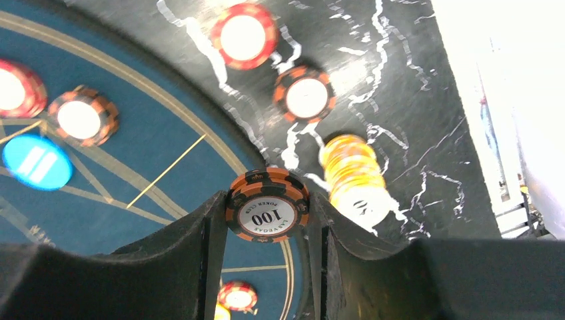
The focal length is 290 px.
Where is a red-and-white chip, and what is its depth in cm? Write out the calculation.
Position in the image: (22, 89)
Endpoints: (23, 65), (23, 117)
Size in the image = 117 - 65 = 52 px
True size ≈ 3.8 cm
Distance = focal length · true size / size in the image = 290 · 3.8 / 52 = 21.2 cm
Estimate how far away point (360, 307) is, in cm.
6.0
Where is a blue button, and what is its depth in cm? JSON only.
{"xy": [38, 165], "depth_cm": 23.7}
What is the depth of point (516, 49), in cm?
22.3
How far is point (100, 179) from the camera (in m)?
0.251
